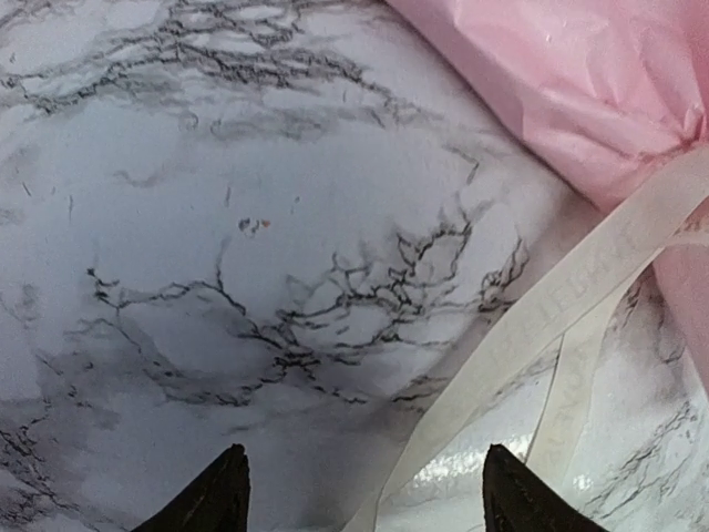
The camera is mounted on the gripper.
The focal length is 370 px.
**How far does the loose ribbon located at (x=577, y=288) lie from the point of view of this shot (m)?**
0.127 m

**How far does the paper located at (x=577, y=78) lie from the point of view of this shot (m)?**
0.118 m

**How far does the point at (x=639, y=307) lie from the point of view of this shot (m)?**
0.150 m

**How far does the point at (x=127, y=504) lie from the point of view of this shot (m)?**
0.104 m

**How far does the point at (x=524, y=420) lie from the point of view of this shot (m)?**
0.132 m

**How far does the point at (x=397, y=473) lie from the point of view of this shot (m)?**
0.122 m

